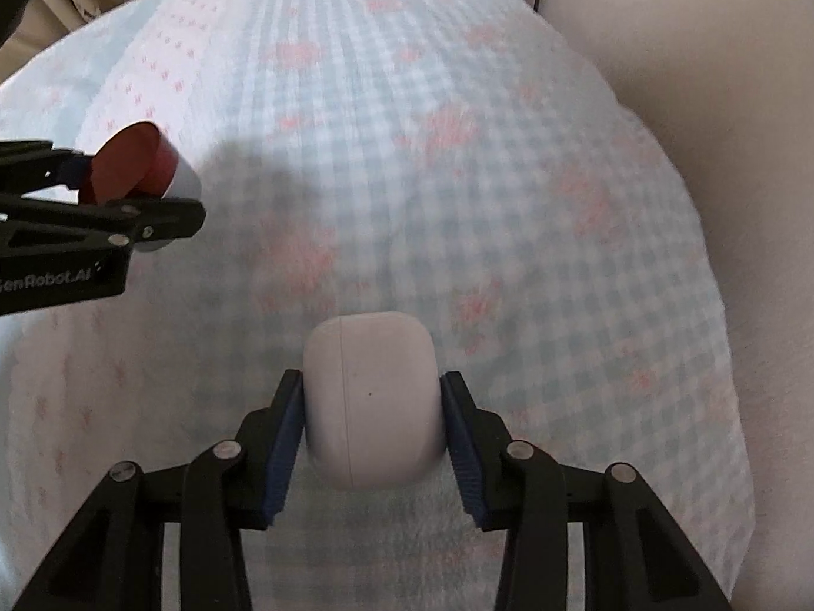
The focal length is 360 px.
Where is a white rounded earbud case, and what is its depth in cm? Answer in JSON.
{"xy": [372, 403], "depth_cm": 10.0}
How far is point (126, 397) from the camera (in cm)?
14.5
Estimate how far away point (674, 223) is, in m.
0.168
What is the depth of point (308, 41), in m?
0.248
